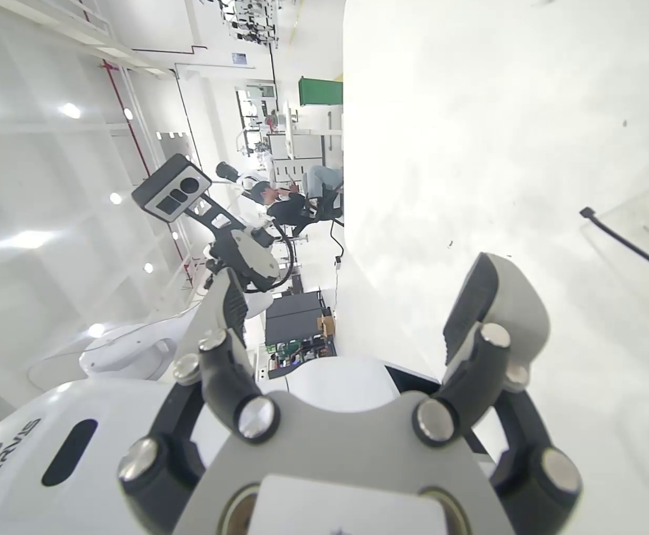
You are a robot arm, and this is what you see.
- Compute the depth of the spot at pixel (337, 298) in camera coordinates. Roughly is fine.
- Roughly 4.3 metres.
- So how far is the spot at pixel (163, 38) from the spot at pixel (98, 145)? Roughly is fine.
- Roughly 2.5 metres.
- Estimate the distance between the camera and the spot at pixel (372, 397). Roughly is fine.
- Roughly 0.4 metres.
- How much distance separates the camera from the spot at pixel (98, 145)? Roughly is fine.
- Roughly 4.8 metres.
